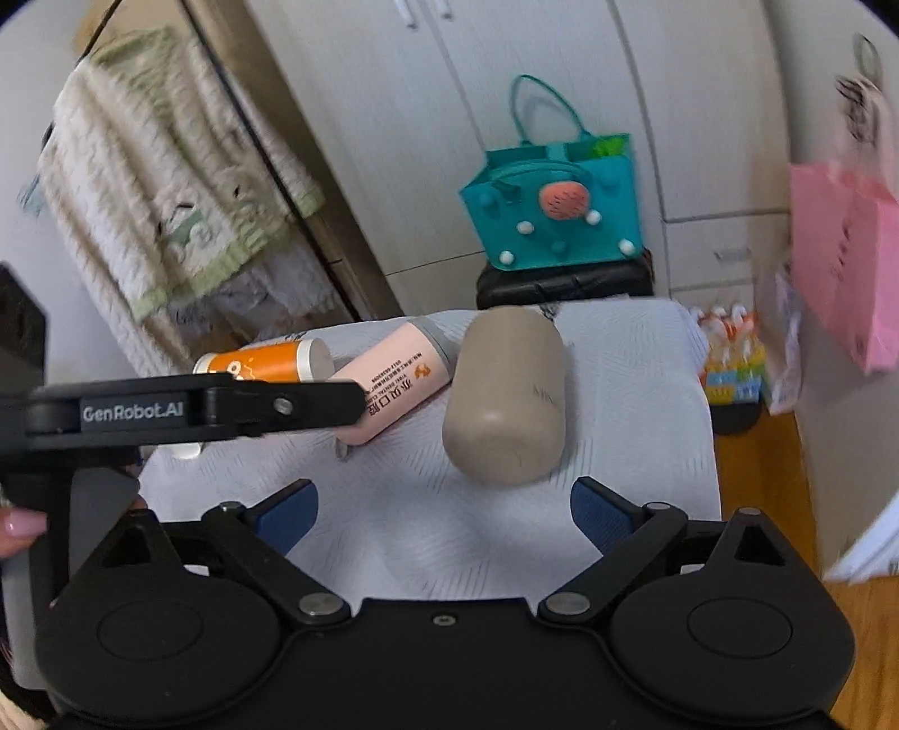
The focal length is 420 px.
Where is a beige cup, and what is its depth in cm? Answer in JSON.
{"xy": [504, 424], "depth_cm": 23.3}
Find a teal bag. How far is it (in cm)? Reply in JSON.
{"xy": [560, 204], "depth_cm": 63.3}
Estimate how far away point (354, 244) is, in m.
1.255
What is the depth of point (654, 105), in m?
0.633
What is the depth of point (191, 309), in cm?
145.9
